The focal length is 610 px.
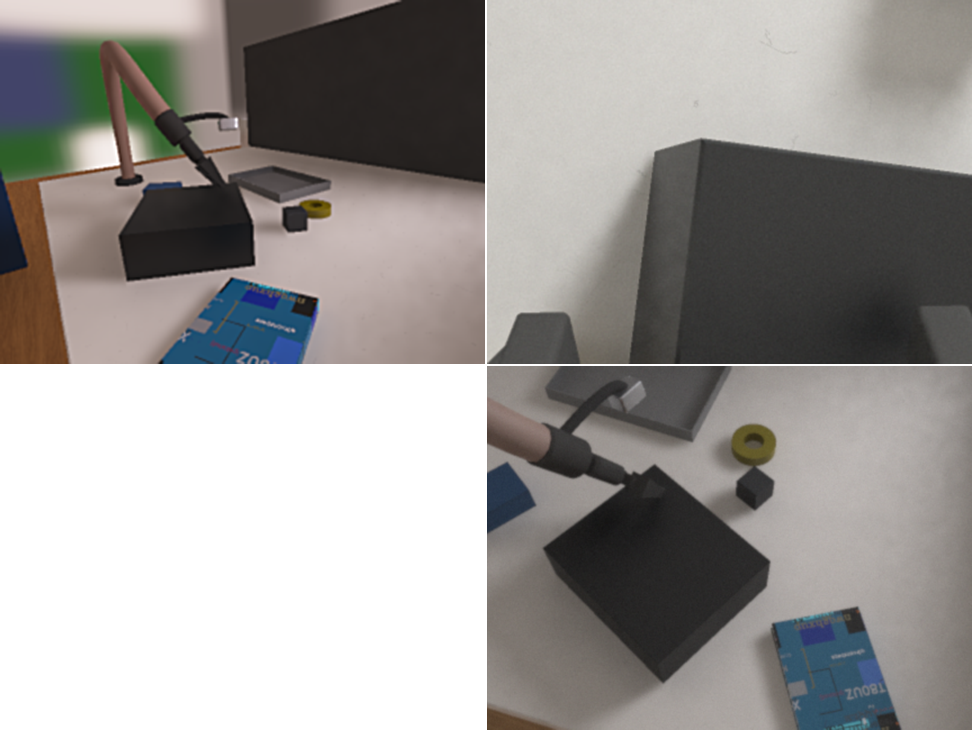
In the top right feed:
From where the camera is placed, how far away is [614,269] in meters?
0.182

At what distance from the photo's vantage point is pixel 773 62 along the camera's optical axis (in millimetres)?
192

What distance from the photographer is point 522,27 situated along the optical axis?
0.174 meters

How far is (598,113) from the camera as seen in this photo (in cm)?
18.0

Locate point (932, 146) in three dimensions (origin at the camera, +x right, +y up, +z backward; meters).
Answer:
(0.069, 0.012, -0.206)

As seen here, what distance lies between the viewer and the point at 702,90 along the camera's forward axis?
0.187m

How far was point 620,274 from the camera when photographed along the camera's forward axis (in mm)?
182

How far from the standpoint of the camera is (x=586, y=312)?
180 mm

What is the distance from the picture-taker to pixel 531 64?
0.574ft

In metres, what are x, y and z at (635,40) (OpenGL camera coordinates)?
(-0.028, 0.043, -0.182)

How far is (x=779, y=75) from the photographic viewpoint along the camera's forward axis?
7.59 inches

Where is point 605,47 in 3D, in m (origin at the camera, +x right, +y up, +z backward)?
(-0.037, 0.040, -0.180)
